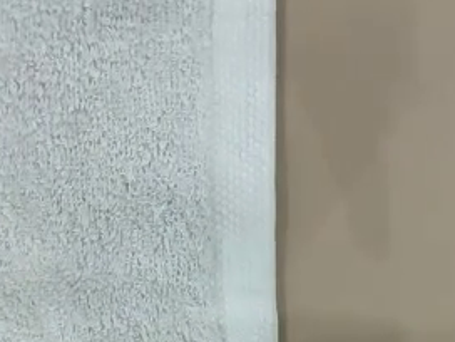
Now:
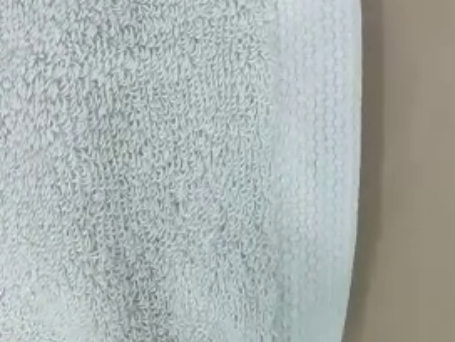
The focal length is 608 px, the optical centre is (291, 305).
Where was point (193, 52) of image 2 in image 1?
[144, 67]
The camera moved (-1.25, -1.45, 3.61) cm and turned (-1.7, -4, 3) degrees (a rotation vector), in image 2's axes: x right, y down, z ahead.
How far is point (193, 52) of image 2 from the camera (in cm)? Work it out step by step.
Match in image 1: (144, 67)
Lens distortion: too large to triangulate
Estimated depth ~ 12.2 cm
